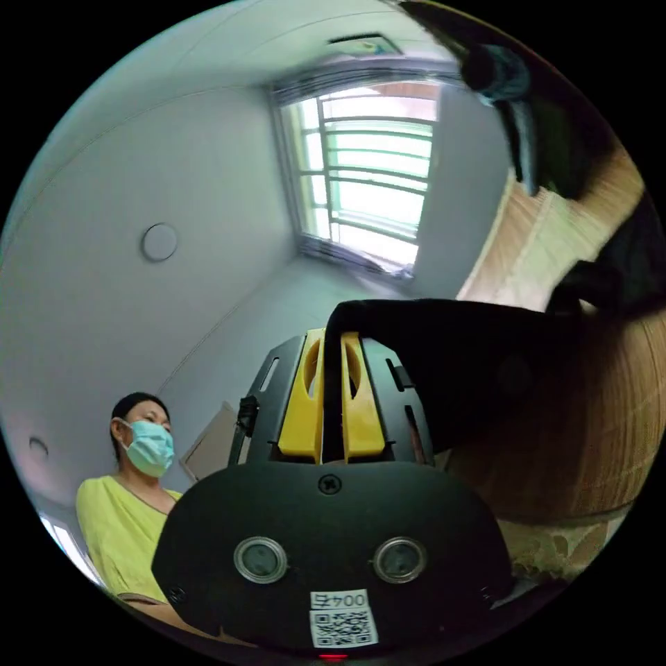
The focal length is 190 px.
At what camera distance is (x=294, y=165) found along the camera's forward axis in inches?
87.84
